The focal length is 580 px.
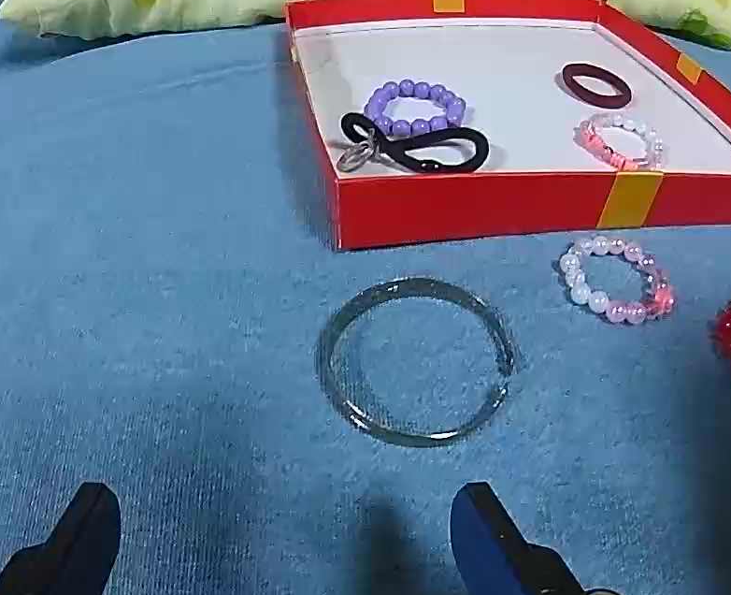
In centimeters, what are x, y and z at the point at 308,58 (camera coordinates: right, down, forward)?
(-3.5, -16.3, 36.5)

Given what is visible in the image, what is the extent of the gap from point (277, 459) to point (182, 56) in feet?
1.132

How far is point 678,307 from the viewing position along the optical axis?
205 millimetres

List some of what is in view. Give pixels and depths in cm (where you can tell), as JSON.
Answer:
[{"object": "dark ring", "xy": [597, 83]}, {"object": "pink-white bracelet", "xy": [619, 140]}, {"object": "purple bead bracelet", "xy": [416, 105]}, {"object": "silver bangle", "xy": [416, 357]}, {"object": "red tray", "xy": [479, 210], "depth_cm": 21.9}, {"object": "pink bead bracelet", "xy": [619, 279]}]

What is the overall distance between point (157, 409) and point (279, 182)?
12.8 centimetres

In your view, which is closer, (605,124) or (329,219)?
(329,219)

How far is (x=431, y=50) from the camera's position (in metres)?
0.367

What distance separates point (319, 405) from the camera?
0.179 meters

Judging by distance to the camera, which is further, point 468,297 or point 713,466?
point 468,297

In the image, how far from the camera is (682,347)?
19.2cm

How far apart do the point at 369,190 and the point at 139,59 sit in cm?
30.2

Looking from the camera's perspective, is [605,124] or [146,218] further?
[605,124]

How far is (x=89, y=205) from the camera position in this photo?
0.257 m

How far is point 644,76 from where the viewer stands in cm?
35.9

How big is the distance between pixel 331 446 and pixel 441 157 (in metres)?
0.155

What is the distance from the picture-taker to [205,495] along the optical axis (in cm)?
15.8

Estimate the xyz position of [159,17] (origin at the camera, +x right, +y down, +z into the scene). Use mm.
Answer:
(-165, -242, 422)

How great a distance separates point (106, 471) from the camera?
16.1cm
